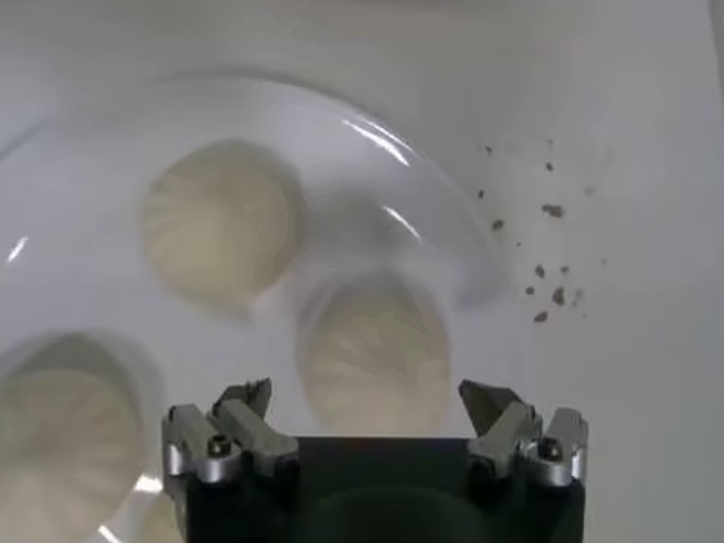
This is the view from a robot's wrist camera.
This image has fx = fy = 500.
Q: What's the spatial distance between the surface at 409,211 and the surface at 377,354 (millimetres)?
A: Approximately 85 mm
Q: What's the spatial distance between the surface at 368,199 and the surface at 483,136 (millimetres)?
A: Approximately 93 mm
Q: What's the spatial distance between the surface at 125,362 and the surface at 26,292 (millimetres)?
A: Approximately 60 mm
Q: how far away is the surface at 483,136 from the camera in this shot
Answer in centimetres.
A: Approximately 32.3 cm
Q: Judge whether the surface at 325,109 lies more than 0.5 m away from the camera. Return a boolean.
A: False
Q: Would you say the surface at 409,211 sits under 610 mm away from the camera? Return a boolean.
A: True
